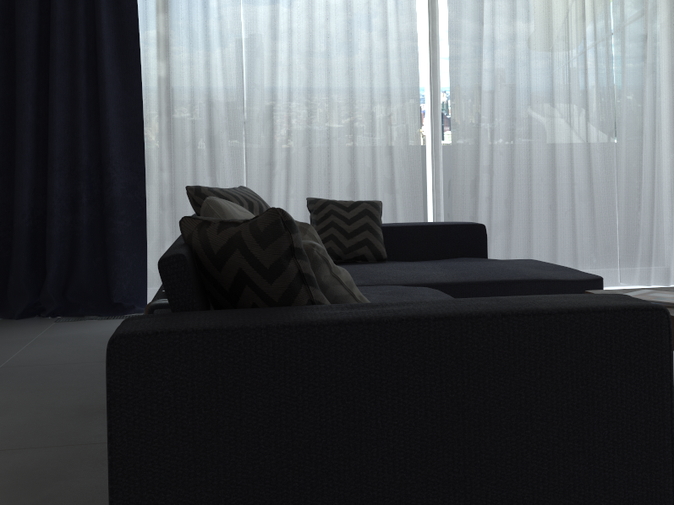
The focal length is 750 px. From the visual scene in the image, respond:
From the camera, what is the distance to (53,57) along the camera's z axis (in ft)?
13.8

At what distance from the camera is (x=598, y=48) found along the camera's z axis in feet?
15.7

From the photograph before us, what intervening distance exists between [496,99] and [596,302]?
140 inches

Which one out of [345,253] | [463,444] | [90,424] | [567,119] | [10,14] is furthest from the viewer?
[567,119]

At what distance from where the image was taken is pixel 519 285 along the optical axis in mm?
3297

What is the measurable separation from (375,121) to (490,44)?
88cm

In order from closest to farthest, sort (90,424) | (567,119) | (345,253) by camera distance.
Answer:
(90,424)
(345,253)
(567,119)

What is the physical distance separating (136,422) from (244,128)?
11.3 ft

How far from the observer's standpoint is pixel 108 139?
14.2 feet

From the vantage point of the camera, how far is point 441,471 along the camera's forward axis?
134 cm

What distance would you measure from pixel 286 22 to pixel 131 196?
142cm

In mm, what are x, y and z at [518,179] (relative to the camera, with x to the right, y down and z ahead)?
(1169, -471, 4786)

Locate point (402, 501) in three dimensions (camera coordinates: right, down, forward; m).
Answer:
(0.11, 0.43, 1.33)

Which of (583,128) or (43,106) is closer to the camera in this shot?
(43,106)

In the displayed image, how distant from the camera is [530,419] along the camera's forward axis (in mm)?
1354

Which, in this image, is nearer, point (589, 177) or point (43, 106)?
point (43, 106)

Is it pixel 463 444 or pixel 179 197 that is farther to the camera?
pixel 179 197

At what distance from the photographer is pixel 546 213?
481 cm

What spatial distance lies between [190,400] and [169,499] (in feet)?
0.54

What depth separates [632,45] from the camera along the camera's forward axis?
483 centimetres

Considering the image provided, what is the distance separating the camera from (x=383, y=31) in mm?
4564

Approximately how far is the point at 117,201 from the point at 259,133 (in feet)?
3.08

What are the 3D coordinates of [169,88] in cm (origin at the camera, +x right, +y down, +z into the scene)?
(-100, -98, 439)
